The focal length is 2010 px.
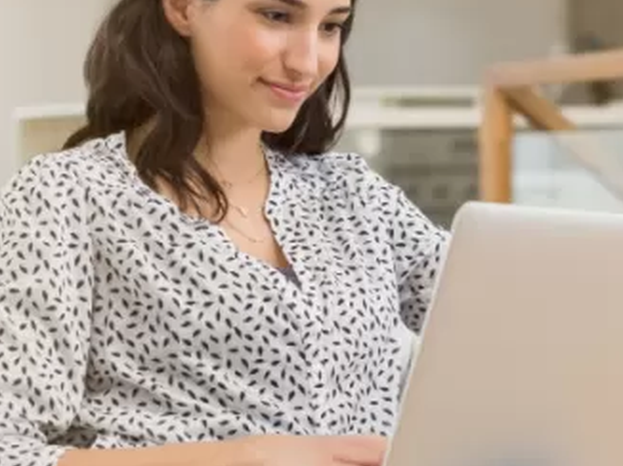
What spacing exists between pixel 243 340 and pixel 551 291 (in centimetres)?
40

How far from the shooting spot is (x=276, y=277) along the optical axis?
1.83 metres

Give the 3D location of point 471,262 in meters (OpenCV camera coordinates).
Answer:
(0.11, 0.02, 1.44)

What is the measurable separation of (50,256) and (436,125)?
3107 mm

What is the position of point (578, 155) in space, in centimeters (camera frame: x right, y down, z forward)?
(47, -14, 354)

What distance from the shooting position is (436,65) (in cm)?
600

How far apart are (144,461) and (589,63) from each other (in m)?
1.92

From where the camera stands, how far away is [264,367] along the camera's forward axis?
1796mm

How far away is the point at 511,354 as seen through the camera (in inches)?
58.4

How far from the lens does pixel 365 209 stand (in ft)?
6.61

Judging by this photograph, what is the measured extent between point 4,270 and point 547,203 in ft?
6.47

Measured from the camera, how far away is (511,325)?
1.47m

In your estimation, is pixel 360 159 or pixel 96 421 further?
pixel 360 159

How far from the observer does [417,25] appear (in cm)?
596

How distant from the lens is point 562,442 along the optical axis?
5.12 feet

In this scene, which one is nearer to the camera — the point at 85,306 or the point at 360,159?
the point at 85,306

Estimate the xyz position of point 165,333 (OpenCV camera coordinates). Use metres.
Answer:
(-0.13, 0.09, 1.78)

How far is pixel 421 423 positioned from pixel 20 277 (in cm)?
43

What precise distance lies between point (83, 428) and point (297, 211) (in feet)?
1.07

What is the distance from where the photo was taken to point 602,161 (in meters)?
3.49
